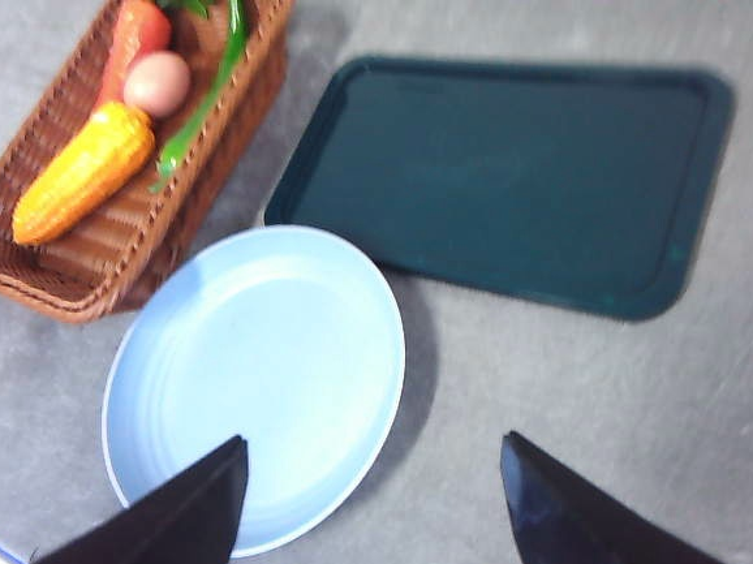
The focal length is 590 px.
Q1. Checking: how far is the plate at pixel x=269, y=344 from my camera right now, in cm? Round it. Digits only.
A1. 37

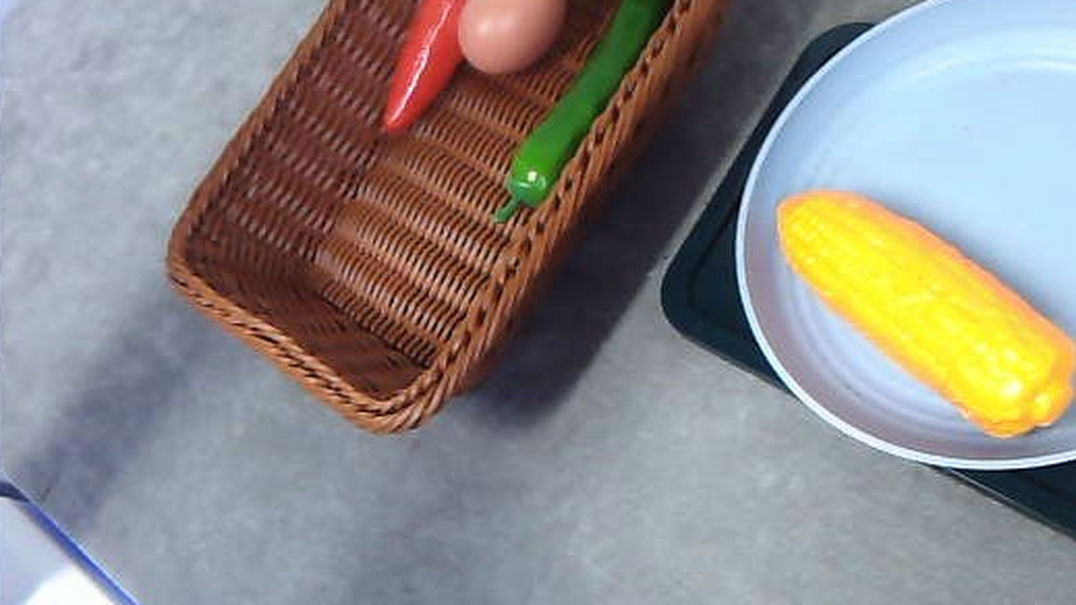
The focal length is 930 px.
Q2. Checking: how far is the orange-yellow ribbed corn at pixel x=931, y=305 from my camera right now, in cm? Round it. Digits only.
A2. 33

